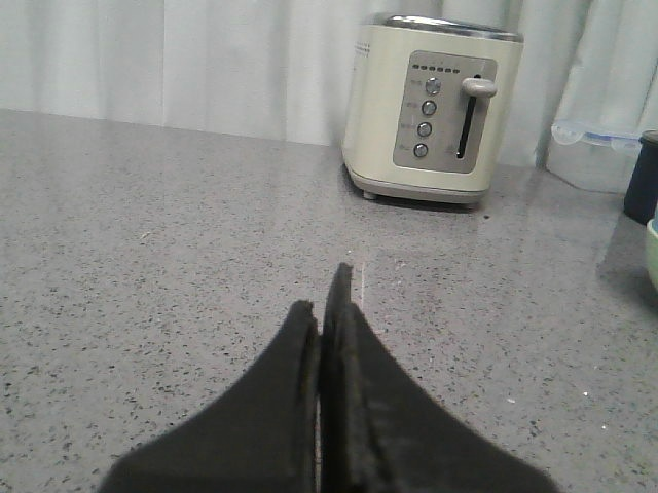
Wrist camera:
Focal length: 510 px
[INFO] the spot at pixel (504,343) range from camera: 303 mm
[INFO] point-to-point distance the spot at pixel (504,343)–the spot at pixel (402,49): 281 mm
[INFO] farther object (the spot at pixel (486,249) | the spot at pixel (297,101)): the spot at pixel (297,101)
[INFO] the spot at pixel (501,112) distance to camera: 486 mm
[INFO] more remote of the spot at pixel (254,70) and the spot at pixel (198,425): the spot at pixel (254,70)
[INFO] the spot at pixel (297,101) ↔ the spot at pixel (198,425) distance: 703 mm
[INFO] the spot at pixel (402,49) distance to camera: 460 mm
